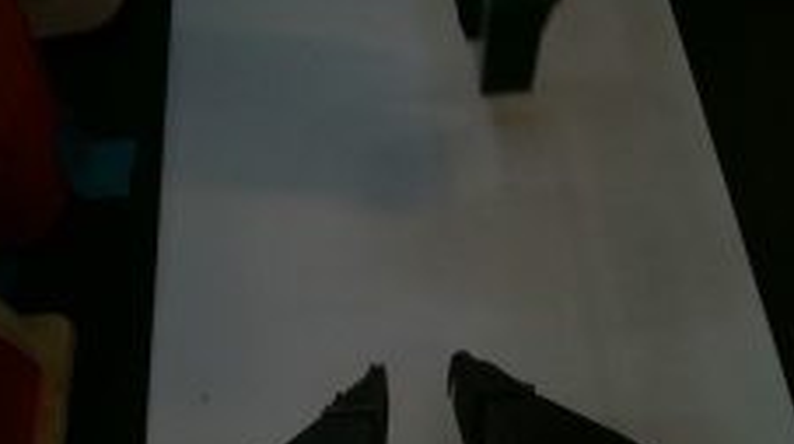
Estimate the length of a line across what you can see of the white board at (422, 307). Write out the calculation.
True size ≈ 24.6 cm
Edge pixels: (159, 307), (760, 307)
Size in pixels = 760 - 159 = 601 px
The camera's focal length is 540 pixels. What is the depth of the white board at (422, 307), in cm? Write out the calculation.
Depth = focal length * true size / size in pixels = 540 * 24.6 / 601 = 22.1 cm
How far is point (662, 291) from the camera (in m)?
0.223
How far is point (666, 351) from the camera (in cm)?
21.6
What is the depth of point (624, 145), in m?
0.243
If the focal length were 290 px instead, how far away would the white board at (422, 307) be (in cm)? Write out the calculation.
Depth = focal length * true size / size in pixels = 290 * 24.6 / 601 = 11.9 cm
